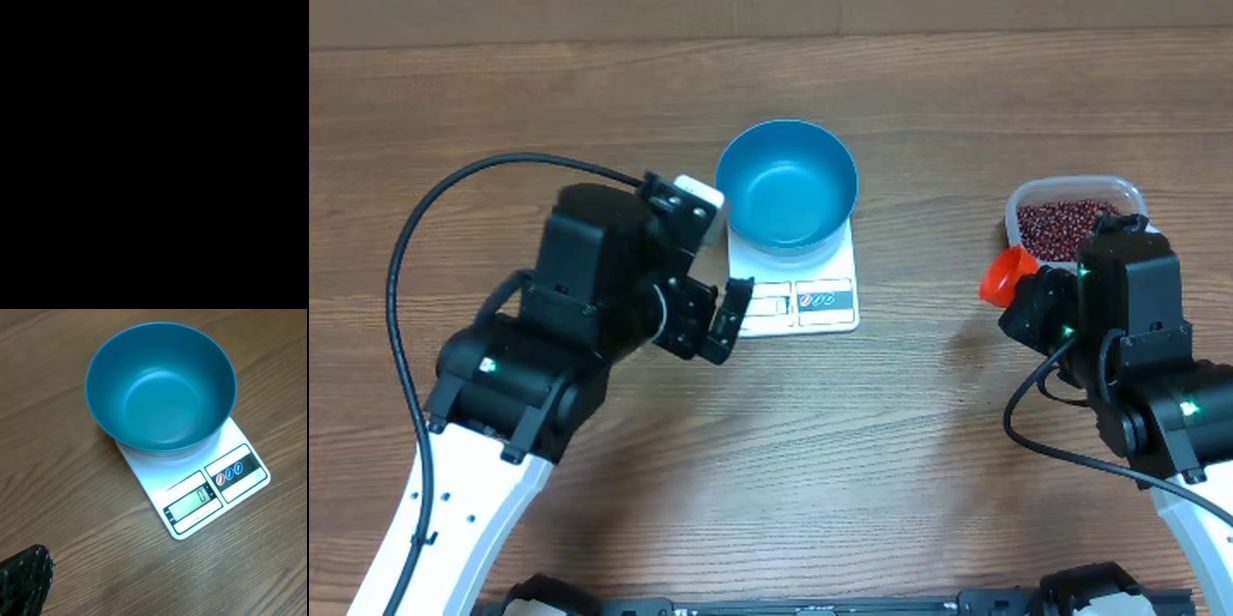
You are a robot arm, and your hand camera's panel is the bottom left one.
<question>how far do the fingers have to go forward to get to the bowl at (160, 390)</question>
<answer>12.1 inches</answer>
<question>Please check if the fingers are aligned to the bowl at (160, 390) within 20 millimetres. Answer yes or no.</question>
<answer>no</answer>
